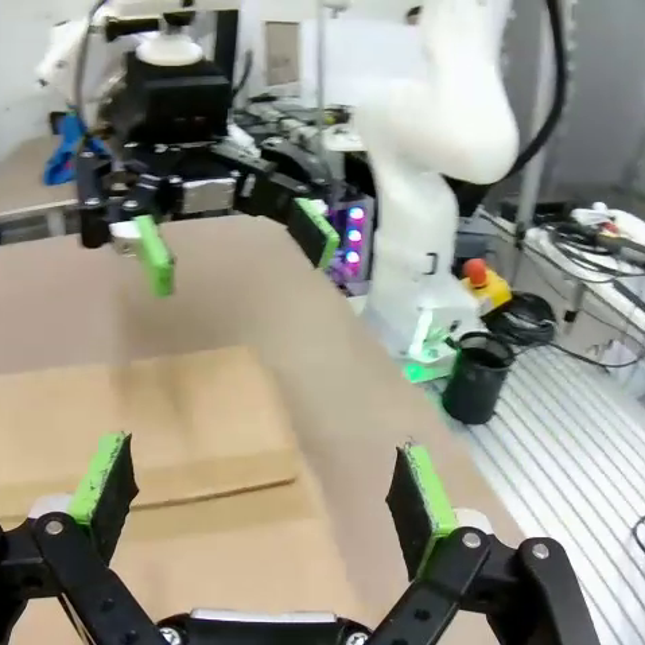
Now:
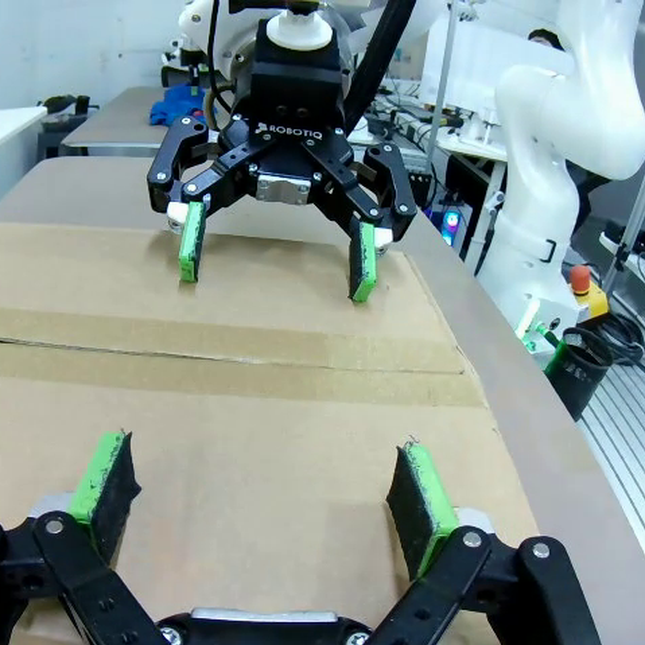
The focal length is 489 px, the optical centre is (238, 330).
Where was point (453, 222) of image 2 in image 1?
[358, 216]
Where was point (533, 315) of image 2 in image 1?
[428, 326]
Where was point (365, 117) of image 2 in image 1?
[252, 132]
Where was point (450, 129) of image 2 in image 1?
[336, 129]
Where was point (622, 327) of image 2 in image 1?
[531, 306]
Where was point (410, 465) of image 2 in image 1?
on the gripper
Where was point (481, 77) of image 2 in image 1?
[360, 71]
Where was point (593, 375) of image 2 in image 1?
[496, 375]
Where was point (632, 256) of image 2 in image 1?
[532, 231]
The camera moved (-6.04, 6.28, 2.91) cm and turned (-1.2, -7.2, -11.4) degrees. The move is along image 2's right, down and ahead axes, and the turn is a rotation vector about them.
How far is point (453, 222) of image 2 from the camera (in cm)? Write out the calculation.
Match in image 1: (358, 216)
Lens distortion: too large to triangulate
Depth: about 193.5 cm
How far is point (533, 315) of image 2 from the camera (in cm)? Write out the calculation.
Match in image 1: (428, 326)
Lens distortion: too large to triangulate
Depth: about 59.1 cm
